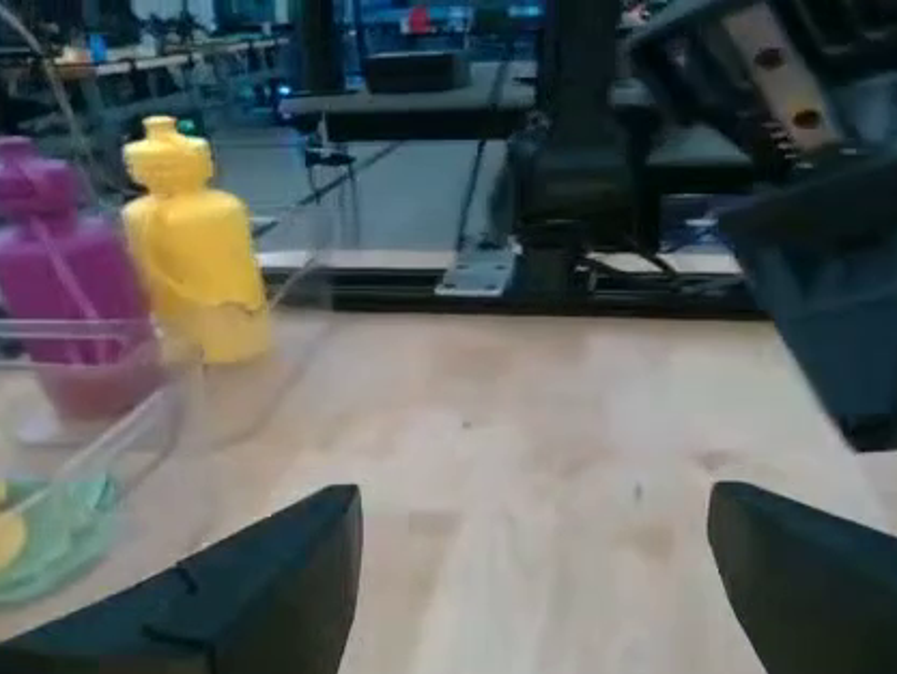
With respect to the picture, does the soft green woven cloth at (20,582) head down or up to reach the yellow bottle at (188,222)?
up
The yellow bottle doesn't move. Which way, right or left, does the soft green woven cloth at (20,582) need to travel in the image to reach it?
right
Suppose the fingers open to 0.06 m. Is the yellow bottle too wide to slip between them? Reply YES or NO.
YES
Against the yellow bottle, is the soft green woven cloth at (20,582) nearer to or farther from the camera? Reply closer or farther.
closer
